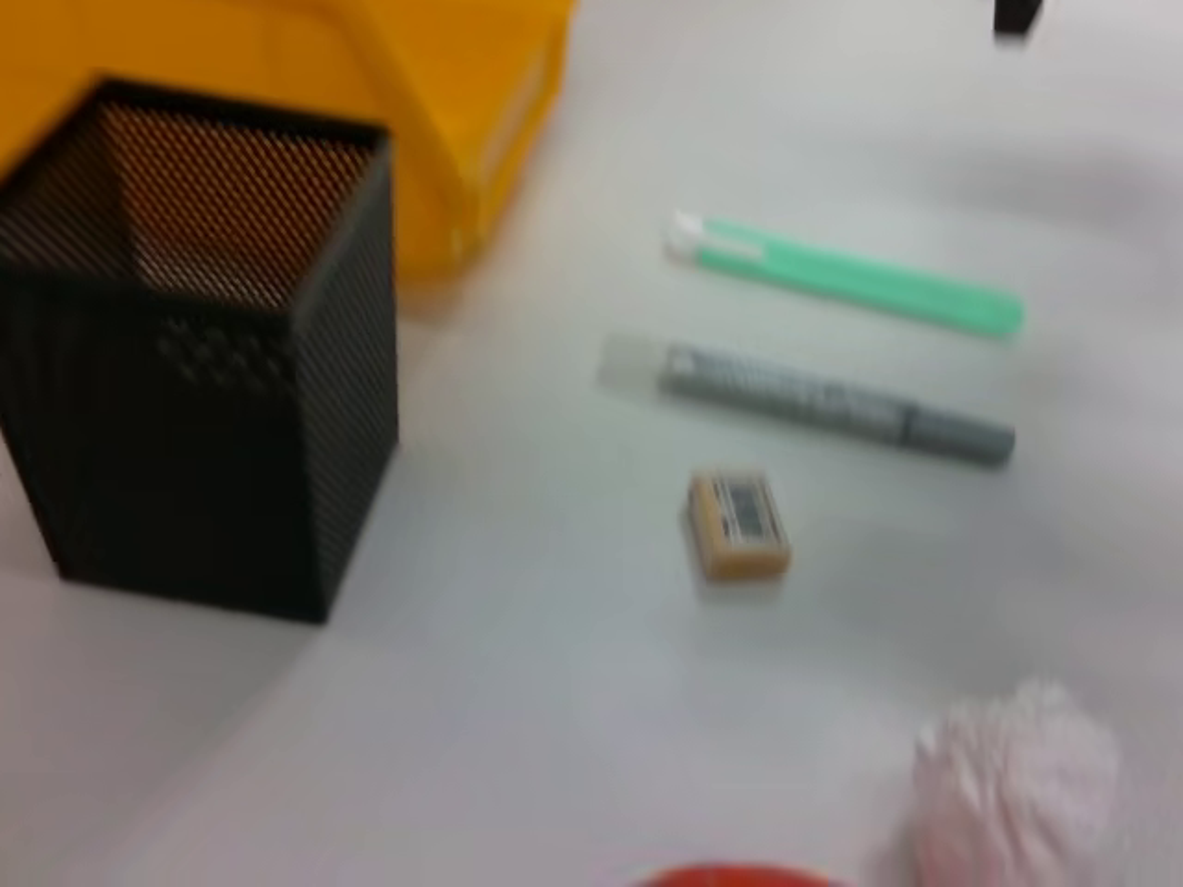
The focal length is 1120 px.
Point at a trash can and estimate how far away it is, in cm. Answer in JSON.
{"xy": [198, 388], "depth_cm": 23.3}
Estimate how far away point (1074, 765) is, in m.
0.24
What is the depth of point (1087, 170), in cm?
48.7
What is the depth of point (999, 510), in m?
0.34
